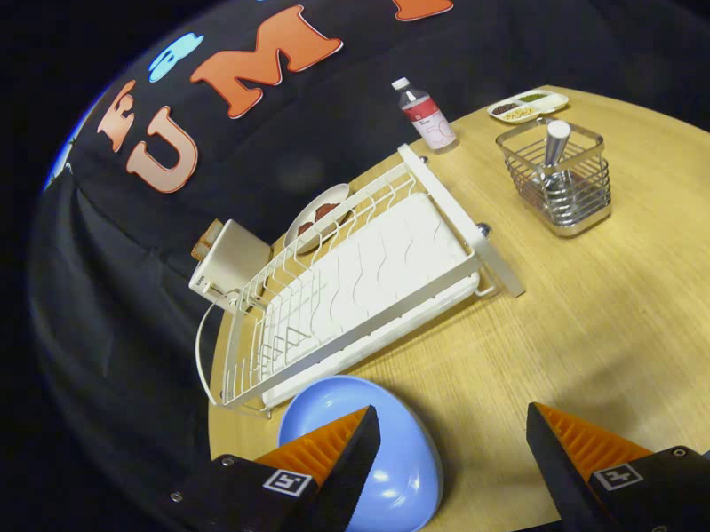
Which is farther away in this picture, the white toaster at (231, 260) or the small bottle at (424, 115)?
It would be the white toaster.

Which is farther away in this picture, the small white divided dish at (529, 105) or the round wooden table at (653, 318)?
It would be the small white divided dish.

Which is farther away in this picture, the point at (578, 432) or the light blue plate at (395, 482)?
It would be the light blue plate at (395, 482).

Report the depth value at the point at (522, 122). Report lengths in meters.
The camera is 0.408 m from the point at (522, 122).

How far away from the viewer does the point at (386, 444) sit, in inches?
It's 7.9 in away.

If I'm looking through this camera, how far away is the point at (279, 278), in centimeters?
Close to 62.0 cm.

